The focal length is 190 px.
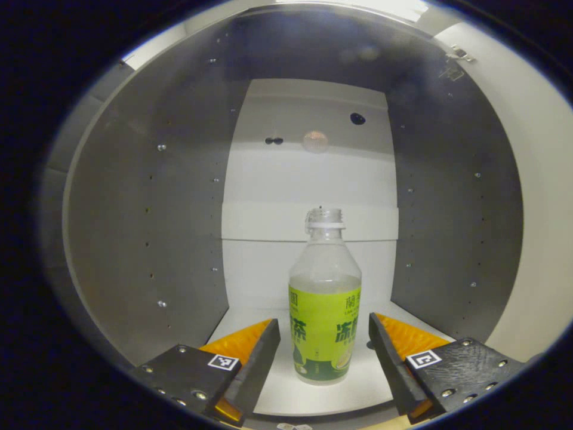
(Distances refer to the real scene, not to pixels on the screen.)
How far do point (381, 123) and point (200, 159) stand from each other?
1.373 feet

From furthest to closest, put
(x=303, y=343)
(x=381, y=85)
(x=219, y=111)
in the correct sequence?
(x=381, y=85)
(x=219, y=111)
(x=303, y=343)

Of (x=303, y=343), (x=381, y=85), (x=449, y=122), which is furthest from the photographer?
(x=381, y=85)

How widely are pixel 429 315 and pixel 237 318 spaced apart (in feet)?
1.176

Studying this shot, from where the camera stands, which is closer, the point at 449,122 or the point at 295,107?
the point at 449,122

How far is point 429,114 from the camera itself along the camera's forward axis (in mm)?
229

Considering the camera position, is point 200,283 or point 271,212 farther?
point 271,212

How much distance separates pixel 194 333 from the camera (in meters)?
0.190

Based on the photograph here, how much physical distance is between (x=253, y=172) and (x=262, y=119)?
0.492 feet

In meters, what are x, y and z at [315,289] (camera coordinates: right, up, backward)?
(0.019, -0.061, -0.126)

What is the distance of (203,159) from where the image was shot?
0.257 m

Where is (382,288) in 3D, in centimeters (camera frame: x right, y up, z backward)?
(21.0, -19.1, -36.1)

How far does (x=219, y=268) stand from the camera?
0.345 meters

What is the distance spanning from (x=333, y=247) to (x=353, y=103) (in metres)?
0.456

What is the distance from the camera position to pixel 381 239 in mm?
367

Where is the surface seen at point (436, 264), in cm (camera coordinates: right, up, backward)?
(24.1, -9.4, -23.1)

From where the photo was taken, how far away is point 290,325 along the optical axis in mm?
144

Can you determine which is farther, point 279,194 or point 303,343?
point 279,194

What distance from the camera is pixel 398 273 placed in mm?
343

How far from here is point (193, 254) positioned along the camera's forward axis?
241mm

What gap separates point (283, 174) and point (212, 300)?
0.996ft

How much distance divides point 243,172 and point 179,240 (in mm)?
227

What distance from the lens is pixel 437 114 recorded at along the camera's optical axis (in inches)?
8.15
